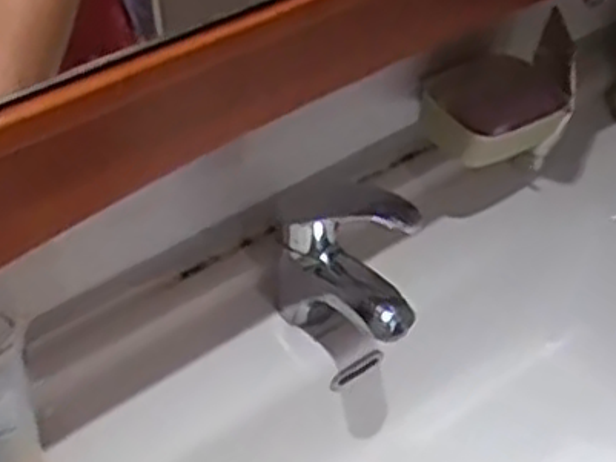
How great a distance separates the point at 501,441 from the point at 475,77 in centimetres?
32.7

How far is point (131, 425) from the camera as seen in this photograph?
0.748 metres

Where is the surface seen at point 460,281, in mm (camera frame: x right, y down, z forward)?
(142, 47, 865)

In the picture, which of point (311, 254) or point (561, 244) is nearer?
point (311, 254)

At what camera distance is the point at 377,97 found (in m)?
0.810

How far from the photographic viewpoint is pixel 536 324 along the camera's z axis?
867 mm

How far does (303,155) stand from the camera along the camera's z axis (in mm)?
847

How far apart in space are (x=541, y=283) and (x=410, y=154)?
6.95 inches

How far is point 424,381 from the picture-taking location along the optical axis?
838mm

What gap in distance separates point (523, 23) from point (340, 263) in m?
0.292

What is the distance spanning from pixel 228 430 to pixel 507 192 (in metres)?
0.360

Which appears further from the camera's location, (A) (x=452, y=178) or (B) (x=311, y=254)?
(A) (x=452, y=178)

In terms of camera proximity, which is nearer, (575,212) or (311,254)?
(311,254)

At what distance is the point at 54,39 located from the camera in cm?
68.9

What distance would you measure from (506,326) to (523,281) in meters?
0.046

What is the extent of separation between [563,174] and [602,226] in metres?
0.063

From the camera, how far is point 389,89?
80.6 centimetres

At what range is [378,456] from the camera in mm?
807

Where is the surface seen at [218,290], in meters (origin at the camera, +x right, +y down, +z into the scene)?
(-0.074, 0.050, 0.777)

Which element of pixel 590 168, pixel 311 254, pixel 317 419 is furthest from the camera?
pixel 590 168

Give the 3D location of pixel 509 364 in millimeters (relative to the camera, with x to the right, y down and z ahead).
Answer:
(188, 125, 858)

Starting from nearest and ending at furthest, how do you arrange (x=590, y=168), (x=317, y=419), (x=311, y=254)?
(x=311, y=254) < (x=317, y=419) < (x=590, y=168)

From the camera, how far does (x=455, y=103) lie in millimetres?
811
